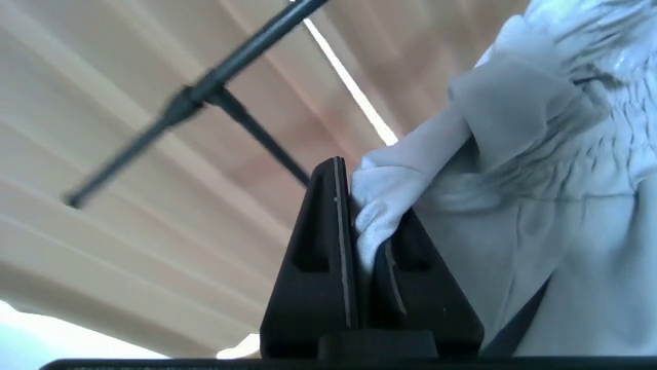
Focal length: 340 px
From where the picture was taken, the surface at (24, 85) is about 66 cm away.
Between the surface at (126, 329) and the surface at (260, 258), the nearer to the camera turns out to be the surface at (260, 258).
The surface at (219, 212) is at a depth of 96 cm.
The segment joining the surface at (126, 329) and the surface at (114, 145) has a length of 94 cm.
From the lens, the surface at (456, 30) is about 62 cm away.
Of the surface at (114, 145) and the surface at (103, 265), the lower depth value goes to the surface at (114, 145).
